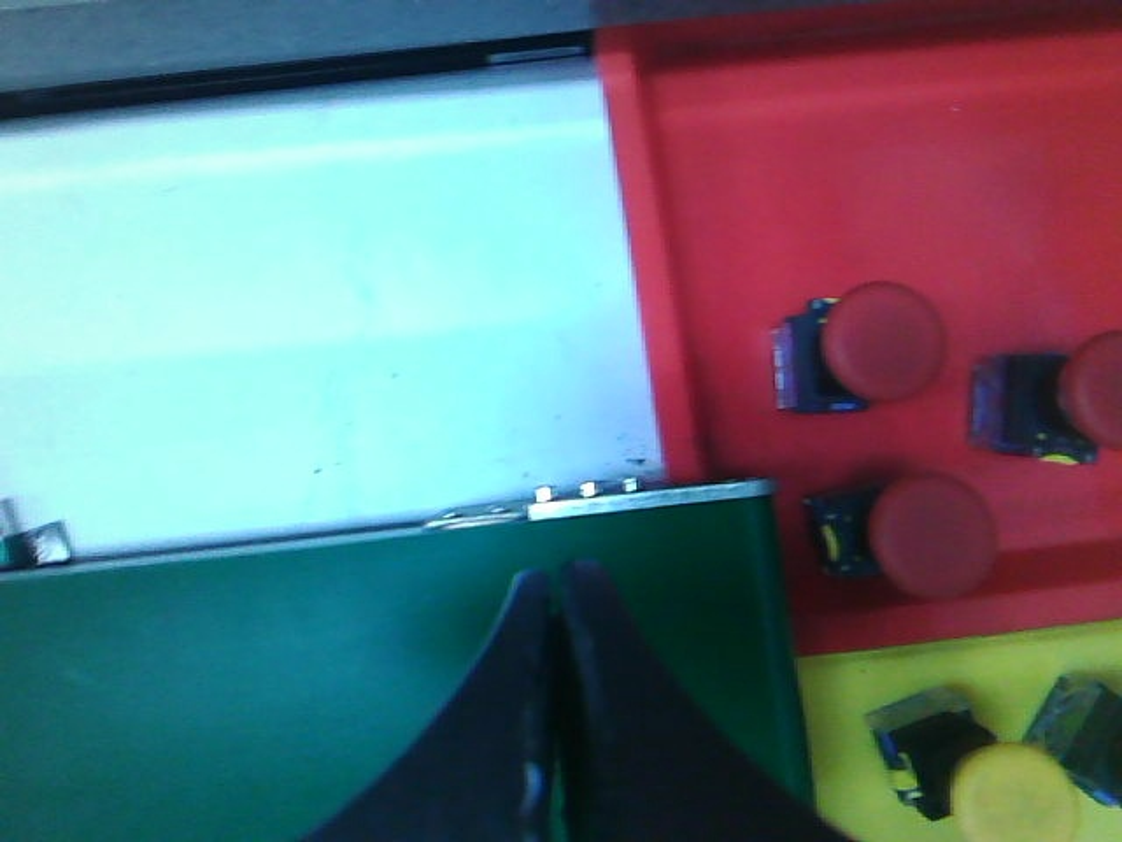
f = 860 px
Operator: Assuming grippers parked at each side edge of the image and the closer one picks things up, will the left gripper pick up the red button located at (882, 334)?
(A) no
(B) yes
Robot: A
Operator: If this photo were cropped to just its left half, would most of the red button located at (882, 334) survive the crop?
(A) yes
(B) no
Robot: B
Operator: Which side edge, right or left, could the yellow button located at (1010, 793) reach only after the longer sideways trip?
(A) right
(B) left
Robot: B
